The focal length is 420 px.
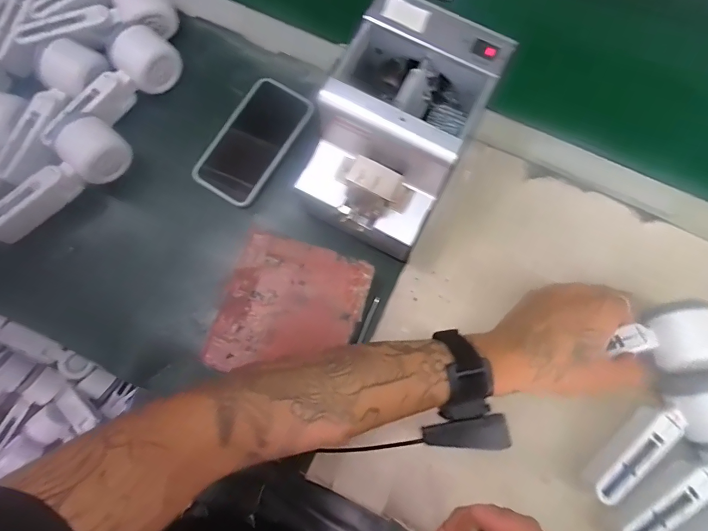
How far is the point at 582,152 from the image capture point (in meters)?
0.451

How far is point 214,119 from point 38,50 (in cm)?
17.6

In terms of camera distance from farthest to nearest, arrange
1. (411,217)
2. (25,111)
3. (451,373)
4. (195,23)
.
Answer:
(195,23), (25,111), (411,217), (451,373)

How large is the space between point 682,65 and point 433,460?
1.802 ft

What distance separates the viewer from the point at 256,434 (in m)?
0.296

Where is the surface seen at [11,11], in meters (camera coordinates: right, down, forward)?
(-0.352, -0.261, 0.437)

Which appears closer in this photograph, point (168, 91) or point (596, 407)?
point (596, 407)

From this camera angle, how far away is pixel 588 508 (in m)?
0.402

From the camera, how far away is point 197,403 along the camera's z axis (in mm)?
284

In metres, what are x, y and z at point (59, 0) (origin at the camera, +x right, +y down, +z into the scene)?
(-0.311, -0.280, 0.449)

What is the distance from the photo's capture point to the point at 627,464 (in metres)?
0.374

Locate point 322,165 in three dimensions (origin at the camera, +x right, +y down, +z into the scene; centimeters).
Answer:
(-2.9, -9.4, 39.5)

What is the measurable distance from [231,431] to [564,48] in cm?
58.2

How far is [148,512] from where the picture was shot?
249 millimetres

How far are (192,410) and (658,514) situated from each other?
0.396m

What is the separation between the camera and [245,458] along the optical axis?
0.987 ft

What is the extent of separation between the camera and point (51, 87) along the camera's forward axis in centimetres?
43.0

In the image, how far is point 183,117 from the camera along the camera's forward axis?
1.528 feet

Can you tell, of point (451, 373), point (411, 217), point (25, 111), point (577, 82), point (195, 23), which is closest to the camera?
point (451, 373)

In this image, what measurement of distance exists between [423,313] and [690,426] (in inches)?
10.17

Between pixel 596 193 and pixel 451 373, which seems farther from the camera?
pixel 596 193

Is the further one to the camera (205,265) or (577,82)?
(577,82)

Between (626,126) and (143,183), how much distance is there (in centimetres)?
59.6
